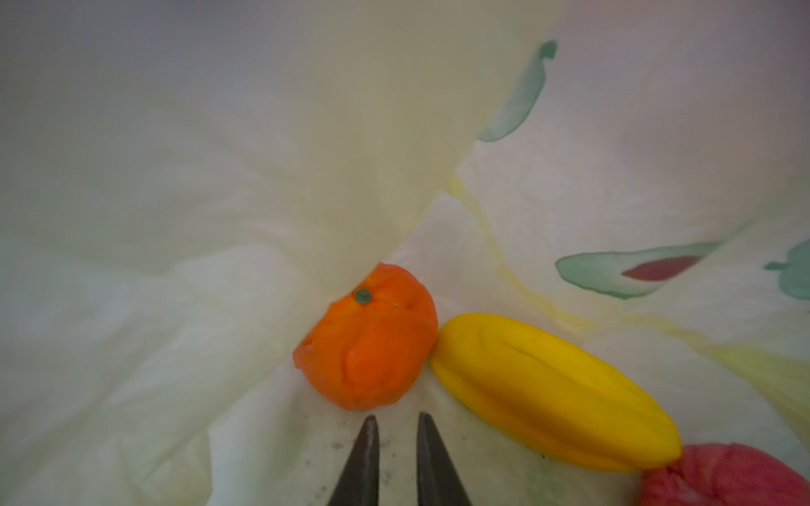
Question: Describe the move, relative to the hand, that would put the fingertips at the pink-red fruit at (722, 477). No need to be exact. Write numbers in words.
Answer: One hundred thirty-three millimetres right, thirty-four millimetres down and four millimetres forward.

Question: Along the viewing direction, how far away is the long yellow fruit at (552, 394)? No need to be exact. Write numbers in words.
Answer: One hundred thirty-four millimetres.

Question: How far past the fingertips, in the pointing direction, is the round orange fruit at (372, 342)? No need to be exact. Write numbers in words.
Answer: Forty-two millimetres.

Question: Is the arm lined up on the long yellow fruit at (552, 394), give or take 50 millimetres? (yes/no)
Answer: No.

Question: Are the gripper and the round orange fruit at (372, 342) aligned to within 20 millimetres? (yes/no)
Answer: Yes.

